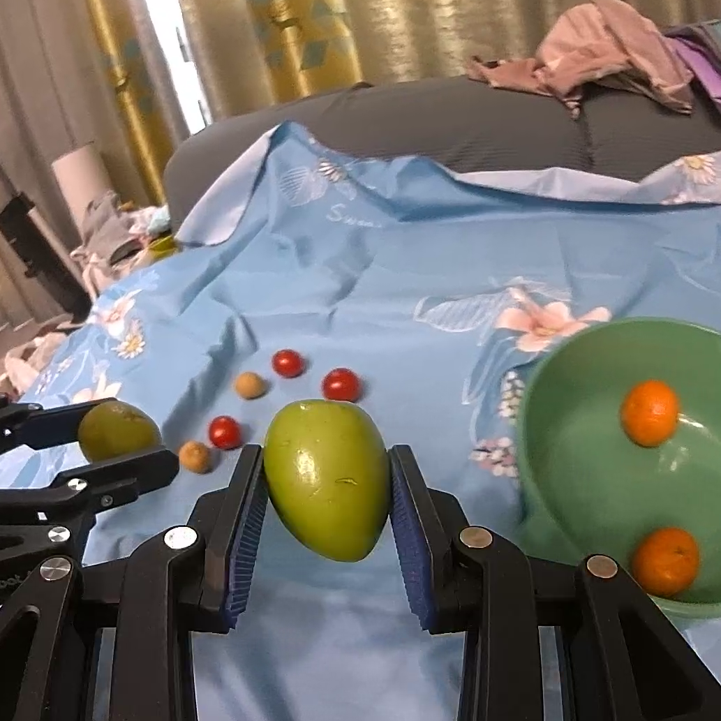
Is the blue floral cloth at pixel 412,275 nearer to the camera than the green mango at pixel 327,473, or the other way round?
green mango
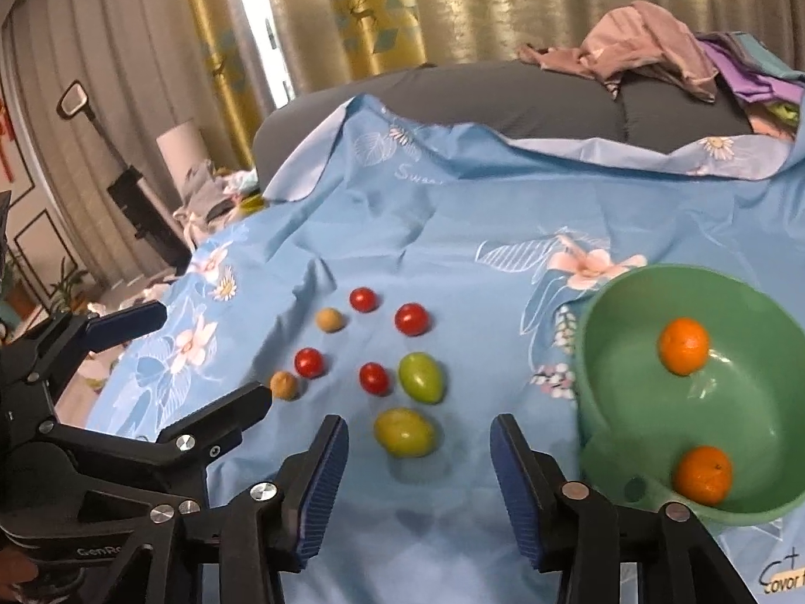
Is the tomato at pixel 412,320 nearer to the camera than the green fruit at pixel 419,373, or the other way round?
green fruit
